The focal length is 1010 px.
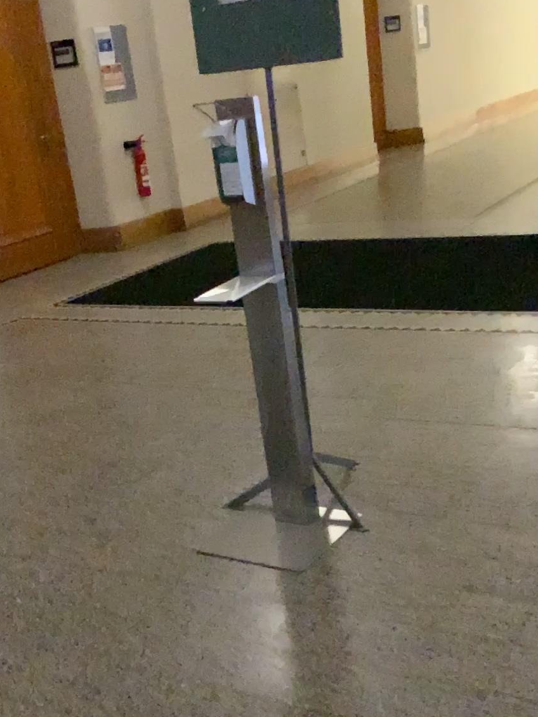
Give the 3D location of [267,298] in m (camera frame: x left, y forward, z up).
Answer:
(0.01, 3.06, 0.18)

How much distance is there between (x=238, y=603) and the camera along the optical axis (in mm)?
2820

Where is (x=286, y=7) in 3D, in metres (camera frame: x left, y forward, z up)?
(-0.05, 2.91, 1.01)

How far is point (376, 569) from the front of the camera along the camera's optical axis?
290 cm

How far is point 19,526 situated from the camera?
3.48 meters

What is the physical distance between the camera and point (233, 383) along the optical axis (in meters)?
4.70

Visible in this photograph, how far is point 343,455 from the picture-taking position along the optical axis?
12.2ft

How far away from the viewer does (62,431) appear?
14.3 ft

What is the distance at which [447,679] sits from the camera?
2364 millimetres

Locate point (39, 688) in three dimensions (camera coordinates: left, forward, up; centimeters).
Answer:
(58, 253, -83)

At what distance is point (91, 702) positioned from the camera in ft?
8.02

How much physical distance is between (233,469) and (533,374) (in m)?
1.45

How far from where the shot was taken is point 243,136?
2.85 m
